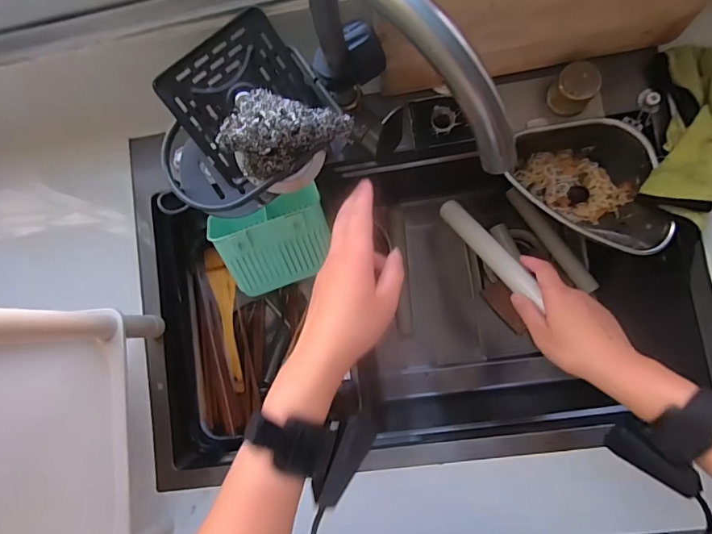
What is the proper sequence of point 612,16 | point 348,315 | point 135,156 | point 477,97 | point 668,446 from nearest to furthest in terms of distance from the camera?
point 477,97 → point 348,315 → point 668,446 → point 612,16 → point 135,156

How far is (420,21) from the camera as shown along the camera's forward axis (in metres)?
0.248

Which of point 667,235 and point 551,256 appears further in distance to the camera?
point 551,256

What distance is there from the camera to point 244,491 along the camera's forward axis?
0.928ft

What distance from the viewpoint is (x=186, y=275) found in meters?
0.621

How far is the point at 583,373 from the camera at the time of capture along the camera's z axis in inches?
16.34

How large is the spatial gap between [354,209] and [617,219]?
0.407 meters

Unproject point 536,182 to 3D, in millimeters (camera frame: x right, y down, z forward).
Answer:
(243, -113, 618)

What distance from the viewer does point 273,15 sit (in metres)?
0.415

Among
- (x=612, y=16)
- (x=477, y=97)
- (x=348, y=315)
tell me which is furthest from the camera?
(x=612, y=16)

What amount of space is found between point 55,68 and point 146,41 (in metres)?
0.292

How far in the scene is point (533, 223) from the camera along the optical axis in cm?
74.3

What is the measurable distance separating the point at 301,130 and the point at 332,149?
74 millimetres

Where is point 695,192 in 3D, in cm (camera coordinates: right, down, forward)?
(36.7, -8.1, 50.2)

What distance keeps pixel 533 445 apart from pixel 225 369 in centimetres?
40.0

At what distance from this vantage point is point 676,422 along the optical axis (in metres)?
0.361

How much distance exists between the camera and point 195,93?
1.397ft

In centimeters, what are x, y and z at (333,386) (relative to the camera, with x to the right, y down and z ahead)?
(-1.6, 8.5, 32.0)

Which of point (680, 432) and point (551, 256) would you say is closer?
point (680, 432)

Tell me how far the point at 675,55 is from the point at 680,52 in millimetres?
10

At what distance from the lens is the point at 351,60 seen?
407mm

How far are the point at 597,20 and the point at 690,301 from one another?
33.2cm

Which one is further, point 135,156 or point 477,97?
point 135,156
